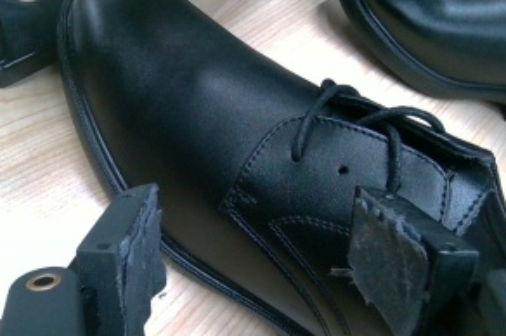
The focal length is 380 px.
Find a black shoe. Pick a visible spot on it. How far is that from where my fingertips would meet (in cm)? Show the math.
Where the fingertips would meet: at (252, 214), depth ≈ 11.2 cm
Black shoe: at (260, 146), depth ≈ 14.2 cm
Forward = object depth − fingertip depth = 14.2 − 11.2 = 3.0 cm
Right of the fingertips ≈ 0.6 cm
Down from the fingertips ≈ -2.5 cm
Distance = √(forward² + right² + down²) = √(3.0² + 0.6² + (-2.5)²) = 4.0 cm
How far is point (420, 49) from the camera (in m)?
0.276
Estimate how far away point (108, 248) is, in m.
0.071
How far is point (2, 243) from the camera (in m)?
0.165
